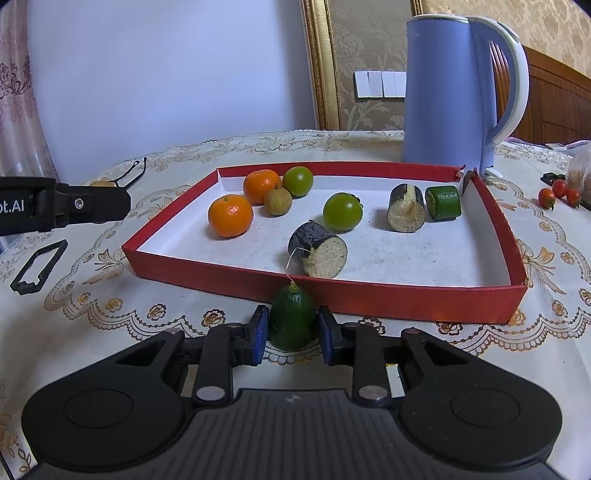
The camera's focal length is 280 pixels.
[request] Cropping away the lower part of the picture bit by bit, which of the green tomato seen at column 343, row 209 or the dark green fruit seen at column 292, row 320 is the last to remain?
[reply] the green tomato
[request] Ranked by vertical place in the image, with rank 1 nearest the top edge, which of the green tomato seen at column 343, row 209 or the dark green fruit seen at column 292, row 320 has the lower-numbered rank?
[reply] the green tomato
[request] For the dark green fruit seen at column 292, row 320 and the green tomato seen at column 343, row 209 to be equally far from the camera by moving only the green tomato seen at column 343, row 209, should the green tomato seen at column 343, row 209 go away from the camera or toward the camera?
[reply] toward the camera
